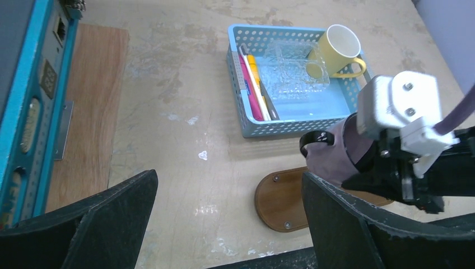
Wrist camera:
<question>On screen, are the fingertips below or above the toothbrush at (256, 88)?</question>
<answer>below</answer>
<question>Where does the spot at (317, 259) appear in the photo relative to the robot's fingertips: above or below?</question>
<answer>below</answer>
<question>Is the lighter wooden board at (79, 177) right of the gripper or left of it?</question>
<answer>left</answer>
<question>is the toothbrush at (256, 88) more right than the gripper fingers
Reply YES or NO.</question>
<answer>YES</answer>
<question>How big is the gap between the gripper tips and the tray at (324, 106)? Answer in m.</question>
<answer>0.448 metres</answer>
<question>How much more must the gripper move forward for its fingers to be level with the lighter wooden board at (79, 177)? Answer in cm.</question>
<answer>11.0 centimetres</answer>
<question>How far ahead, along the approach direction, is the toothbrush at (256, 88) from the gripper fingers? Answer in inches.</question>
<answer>12.1 inches</answer>
